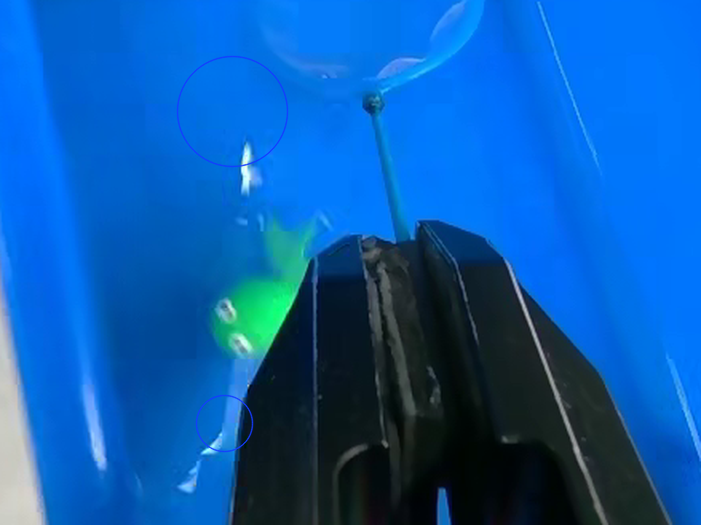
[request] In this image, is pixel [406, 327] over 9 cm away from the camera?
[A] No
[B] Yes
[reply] [A] No
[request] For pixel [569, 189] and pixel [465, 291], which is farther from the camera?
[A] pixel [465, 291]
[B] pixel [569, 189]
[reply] [B] pixel [569, 189]
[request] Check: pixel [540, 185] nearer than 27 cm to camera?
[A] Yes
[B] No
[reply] [A] Yes
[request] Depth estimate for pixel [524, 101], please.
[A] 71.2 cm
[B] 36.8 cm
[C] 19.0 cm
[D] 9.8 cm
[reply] [C] 19.0 cm
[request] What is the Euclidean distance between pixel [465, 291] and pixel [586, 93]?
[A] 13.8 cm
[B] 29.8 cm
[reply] [A] 13.8 cm
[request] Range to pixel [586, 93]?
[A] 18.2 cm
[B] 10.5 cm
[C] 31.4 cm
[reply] [A] 18.2 cm
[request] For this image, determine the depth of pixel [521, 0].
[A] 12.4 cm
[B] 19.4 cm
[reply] [B] 19.4 cm
